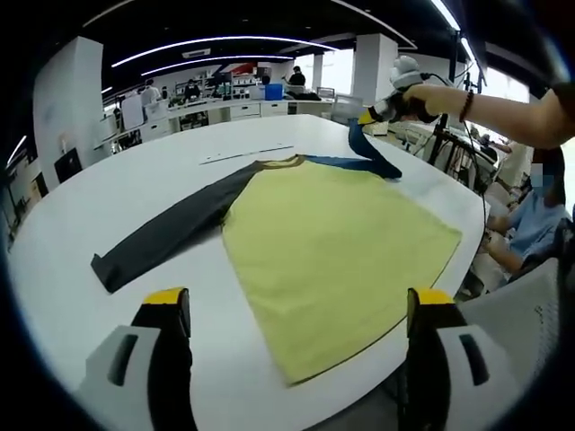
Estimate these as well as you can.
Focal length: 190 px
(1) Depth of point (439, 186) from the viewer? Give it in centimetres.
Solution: 43 centimetres
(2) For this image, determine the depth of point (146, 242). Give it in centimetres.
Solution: 23 centimetres
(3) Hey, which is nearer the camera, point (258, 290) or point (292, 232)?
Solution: point (258, 290)
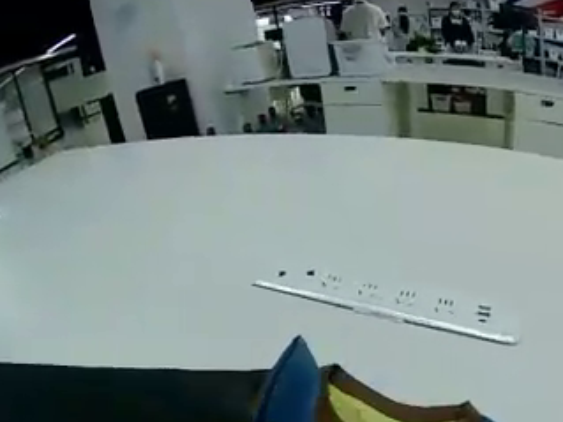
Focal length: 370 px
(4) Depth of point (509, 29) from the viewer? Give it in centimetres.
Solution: 402 centimetres
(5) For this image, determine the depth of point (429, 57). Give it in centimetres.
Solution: 375 centimetres
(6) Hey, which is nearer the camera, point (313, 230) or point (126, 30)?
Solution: point (313, 230)
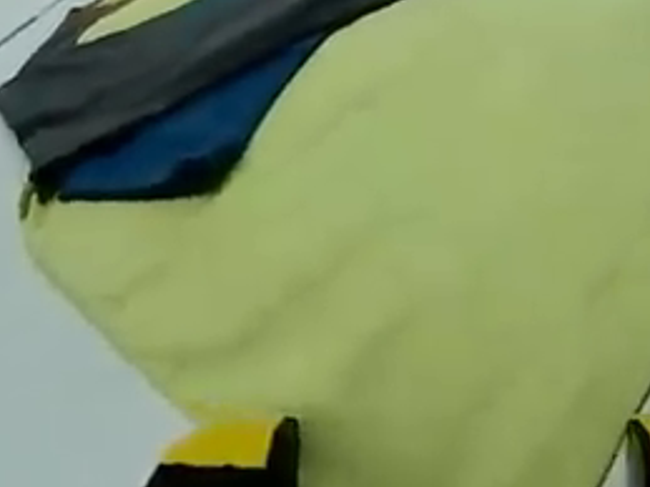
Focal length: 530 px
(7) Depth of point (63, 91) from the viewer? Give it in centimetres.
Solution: 27 centimetres
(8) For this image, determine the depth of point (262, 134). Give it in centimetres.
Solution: 21 centimetres
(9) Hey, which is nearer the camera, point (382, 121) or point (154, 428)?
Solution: point (154, 428)
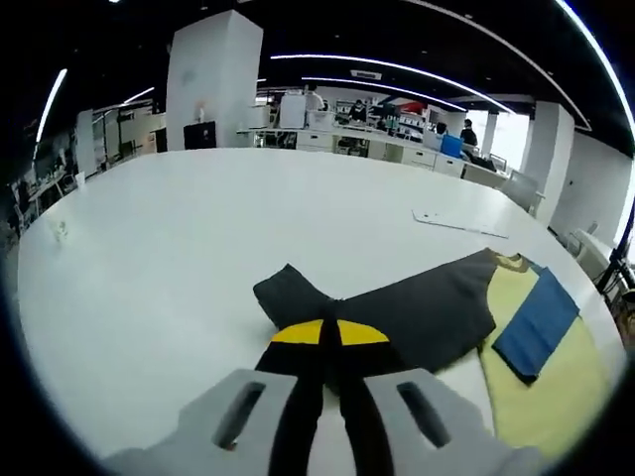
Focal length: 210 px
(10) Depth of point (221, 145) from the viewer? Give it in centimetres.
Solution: 208 centimetres
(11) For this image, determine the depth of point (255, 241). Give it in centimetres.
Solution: 30 centimetres
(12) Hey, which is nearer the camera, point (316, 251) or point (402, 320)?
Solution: point (402, 320)
